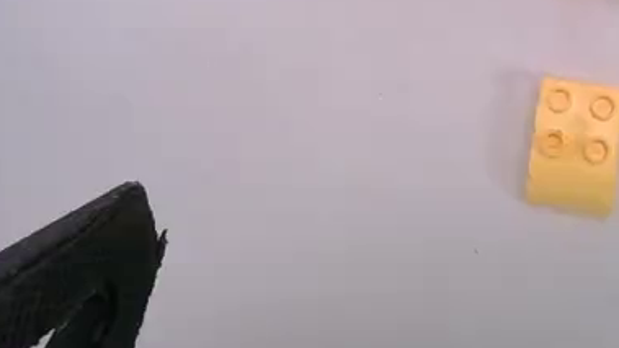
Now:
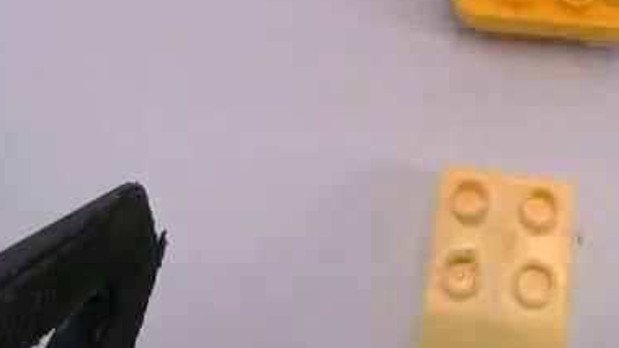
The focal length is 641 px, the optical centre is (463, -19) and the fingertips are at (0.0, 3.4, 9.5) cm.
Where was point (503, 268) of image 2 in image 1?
[578, 141]
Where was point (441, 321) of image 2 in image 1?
[539, 169]
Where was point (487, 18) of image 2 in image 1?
out of view
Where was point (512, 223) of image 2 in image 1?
[585, 114]
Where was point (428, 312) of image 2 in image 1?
[532, 164]
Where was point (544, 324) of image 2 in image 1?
[602, 174]
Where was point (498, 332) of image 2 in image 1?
[574, 178]
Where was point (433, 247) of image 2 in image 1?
[535, 126]
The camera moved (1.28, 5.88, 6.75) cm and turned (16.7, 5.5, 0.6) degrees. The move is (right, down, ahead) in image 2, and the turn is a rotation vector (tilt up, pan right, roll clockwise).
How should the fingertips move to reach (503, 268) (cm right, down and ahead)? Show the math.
Match in image 1: (578, 141)
Lens distortion: small
Without the rotation = (578, 141) rotated by (-16.7, -5.5, -0.6) degrees = (528, 357)
Disparity in y = 357 - 268 = 89 px
Pixels from centre = 357 - (-19) = 376 px
Depth = (focal length × move down - pixels from centre × move ahead) / disparity = (641 × 5.88 - 376 × 6.75) / 89 = (3769.08 - 2538) / 89 = 1231.08 / 89 = 13.8 cm
Right of the camera = (x - centre x) × depth / focal length = (503 - 463) × 13.8 / 641 = 0.9 cm
Down from the camera = (y - centre y) × depth / focal length = (268 - (-19)) × 13.8 / 641 = 6.2 cm
From the fingertips = (right, down, depth) - fingertips = (0.9, 6.2, 13.8) - (0.0, 3.4, 9.5) = (0.9, 2.8, 4.3) cm
Would the fingertips close on that exact spot? no
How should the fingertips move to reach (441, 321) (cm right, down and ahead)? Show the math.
Match in image 1: (539, 169)
Lens distortion: small
Without the rotation = (539, 169) rotated by (-16.7, -5.5, -0.6) degrees = (486, 395)
Disparity in y = 395 - 321 = 74 px
Pixels from centre = 395 - (-19) = 414 px
Depth = (focal length × move down - pixels from centre × move ahead) / disparity = (641 × 5.88 - 414 × 6.75) / 74 = (3769.08 - 2794.5) / 74 = 974.58 / 74 = 13.2 cm
Right of the camera = (x - centre x) × depth / focal length = (441 - 463) × 13.2 / 641 = -0.5 cm
Down from the camera = (y - centre y) × depth / focal length = (321 - (-19)) × 13.2 / 641 = 7.0 cm
From the fingertips = (right, down, depth) - fingertips = (-0.5, 7.0, 13.2) - (0.0, 3.4, 9.5) = (-0.5, 3.6, 3.7) cm
Would the fingertips close on that exact spot? no
